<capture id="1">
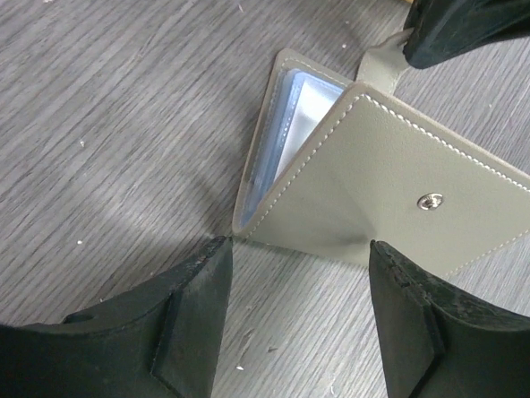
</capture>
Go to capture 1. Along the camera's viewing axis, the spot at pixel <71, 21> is 133 millimetres out.
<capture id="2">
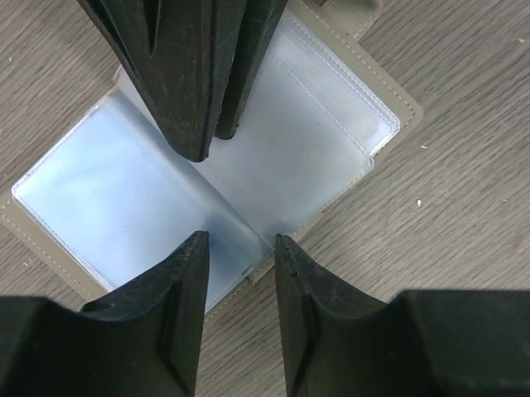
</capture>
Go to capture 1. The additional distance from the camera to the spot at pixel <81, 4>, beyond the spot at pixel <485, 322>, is 71 millimetres.
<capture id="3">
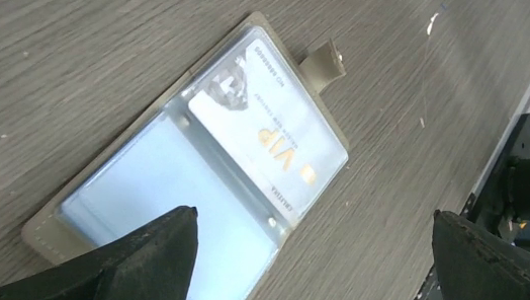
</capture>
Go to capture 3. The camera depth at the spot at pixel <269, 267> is 242 millimetres.
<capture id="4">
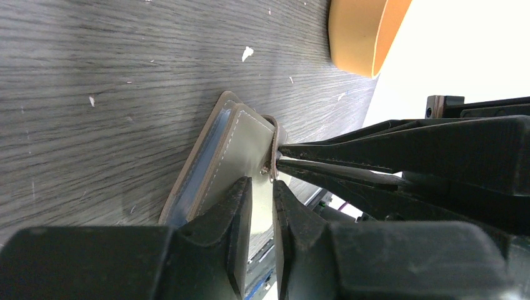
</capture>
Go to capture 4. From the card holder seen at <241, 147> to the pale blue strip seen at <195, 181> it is 27 millimetres.
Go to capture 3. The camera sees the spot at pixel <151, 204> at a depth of 193 millimetres.
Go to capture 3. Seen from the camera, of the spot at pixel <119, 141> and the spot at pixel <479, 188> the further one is the spot at pixel <479, 188>.
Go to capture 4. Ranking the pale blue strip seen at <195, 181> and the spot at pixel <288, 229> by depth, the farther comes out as the pale blue strip seen at <195, 181>.
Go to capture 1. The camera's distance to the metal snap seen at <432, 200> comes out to 131 millimetres.
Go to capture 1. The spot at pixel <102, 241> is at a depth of 137 millimetres.
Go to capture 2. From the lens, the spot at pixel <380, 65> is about 152 millimetres away.
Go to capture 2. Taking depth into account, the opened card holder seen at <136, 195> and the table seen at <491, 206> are 147 millimetres apart.
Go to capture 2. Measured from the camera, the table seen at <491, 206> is 152 millimetres away.
